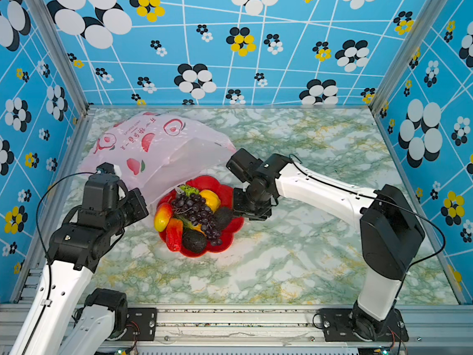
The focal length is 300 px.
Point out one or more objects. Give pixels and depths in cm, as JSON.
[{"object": "dark purple grape bunch", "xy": [192, 206], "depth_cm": 84.9}]
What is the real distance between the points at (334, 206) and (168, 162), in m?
0.499
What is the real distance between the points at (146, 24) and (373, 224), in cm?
86.6
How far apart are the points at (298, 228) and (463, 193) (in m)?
0.456
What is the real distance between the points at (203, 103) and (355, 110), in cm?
61.2
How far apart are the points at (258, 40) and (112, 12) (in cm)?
48.5
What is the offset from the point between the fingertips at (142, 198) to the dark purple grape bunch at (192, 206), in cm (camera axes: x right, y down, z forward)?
12.2, 3.8, 8.1
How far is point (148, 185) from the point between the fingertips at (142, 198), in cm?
10.6
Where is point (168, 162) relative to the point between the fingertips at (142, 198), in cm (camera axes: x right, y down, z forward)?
4.9, -7.9, 12.6
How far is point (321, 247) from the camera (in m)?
0.879
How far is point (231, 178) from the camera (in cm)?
102.0
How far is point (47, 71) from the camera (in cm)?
101.9
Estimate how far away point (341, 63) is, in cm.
112.0
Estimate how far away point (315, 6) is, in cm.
95.5
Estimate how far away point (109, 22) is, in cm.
98.5
